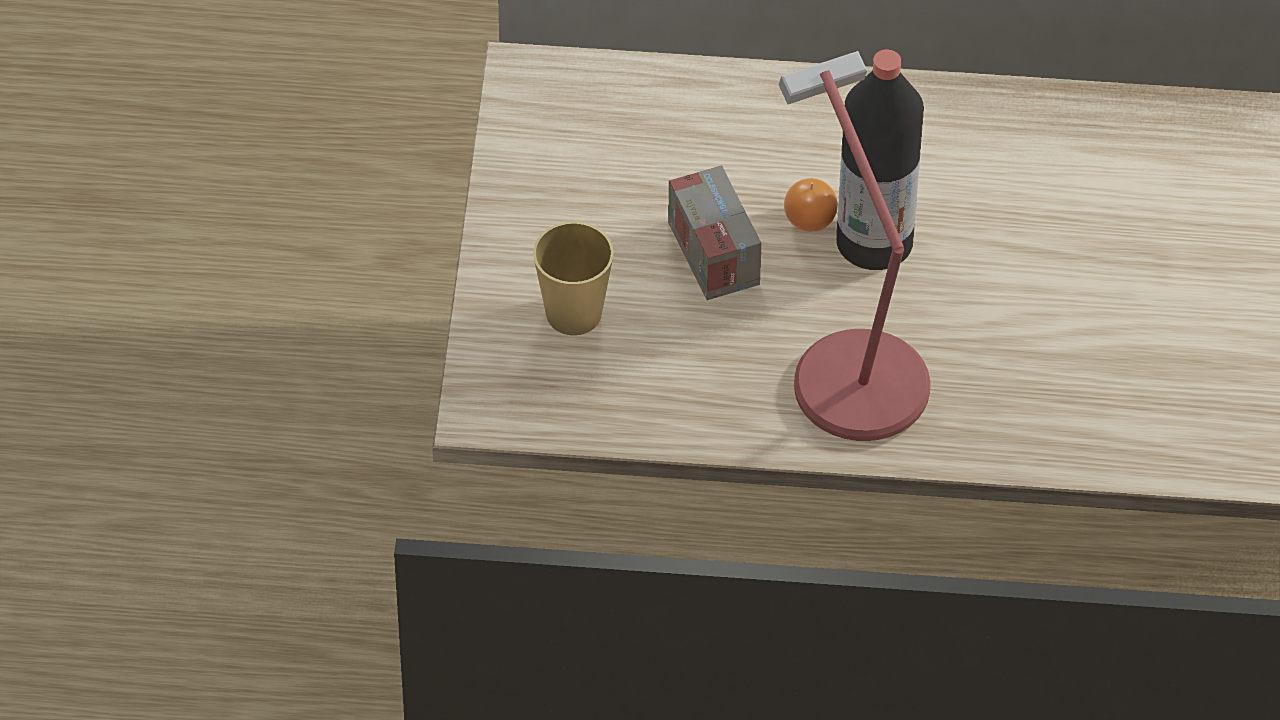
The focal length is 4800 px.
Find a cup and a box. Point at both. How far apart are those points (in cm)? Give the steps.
Cup: pixel (573, 275), depth: about 539.5 cm
Box: pixel (714, 232), depth: about 537.4 cm
Difference in the image plane: about 16.5 cm
Depth difference = 539.5 - 537.4 = 2.1 cm
Distance = sqrt(difference in the image plane^2 + depth difference^2) = sqrt(16.5^2 + 2.1^2) = 16.6 cm
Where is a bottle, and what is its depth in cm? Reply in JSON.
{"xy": [890, 161], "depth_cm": 528.9}
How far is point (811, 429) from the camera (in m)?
5.301
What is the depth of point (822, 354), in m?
5.343
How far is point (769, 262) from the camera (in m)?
5.446
